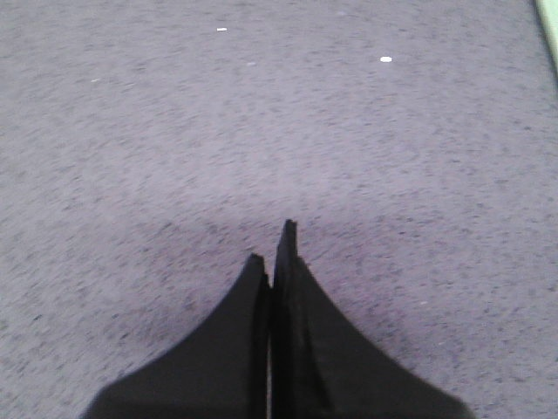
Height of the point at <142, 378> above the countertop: 20.2 cm
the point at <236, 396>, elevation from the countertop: 20.7 cm
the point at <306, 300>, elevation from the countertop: 17.4 cm
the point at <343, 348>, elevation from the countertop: 19.0 cm
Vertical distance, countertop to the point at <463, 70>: 0.0 cm
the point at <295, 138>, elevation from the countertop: 0.0 cm
